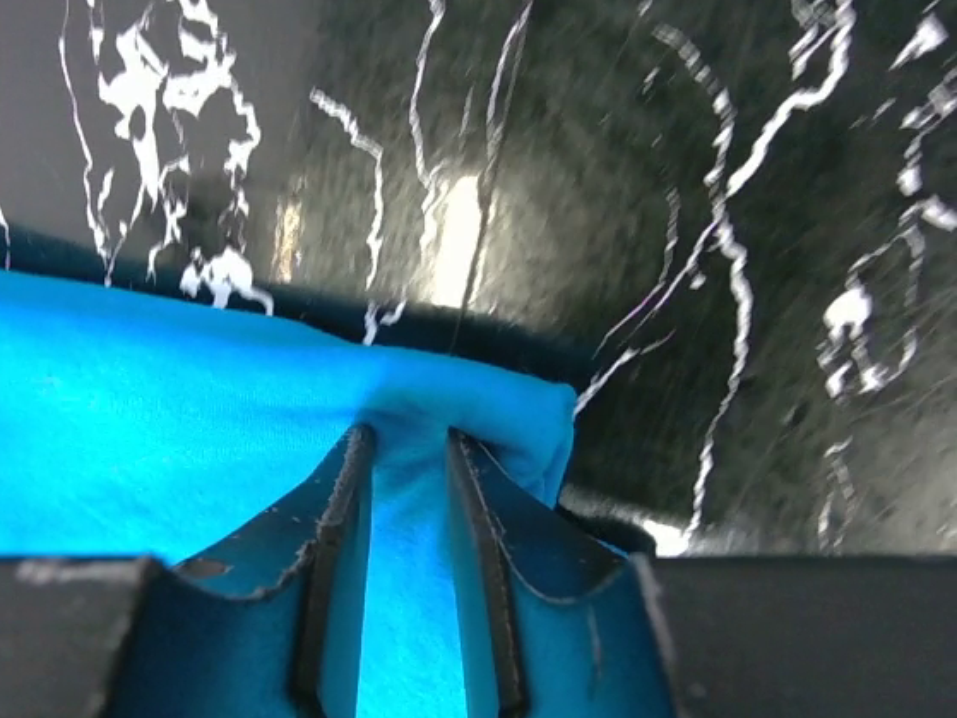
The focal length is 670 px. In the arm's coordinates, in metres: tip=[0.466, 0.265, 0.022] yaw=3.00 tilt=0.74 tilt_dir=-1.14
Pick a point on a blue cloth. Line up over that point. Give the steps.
Blue cloth: pixel (45, 415)
Going straight down, the gripper lands at: (408, 440)
Offset right in the picture ≈ -0.109 m
Offset up in the picture ≈ -0.007 m, ignoring height (the point only appears above the landing spot because of the viewpoint)
Picture right, in the arm's axes = (cos(yaw), sin(yaw)) = (cos(3.00), sin(3.00)) = (-0.990, 0.141)
Picture up, in the arm's axes = (-sin(yaw), cos(yaw)) = (-0.141, -0.990)
Move = offset right × picture right + offset up × picture up = -0.109 × (-0.990, 0.141) + (-0.007) × (-0.141, -0.990) = (0.109, -0.008) m
New position = tip + move = (0.466, 0.265) + (0.109, -0.008) = (0.575, 0.257) m
Distance to move = √(0.109² + (-0.008)²) = 0.109 m
Lined up to begin with (within 0.02 m)? 0.109 ≥ 0.02, so no
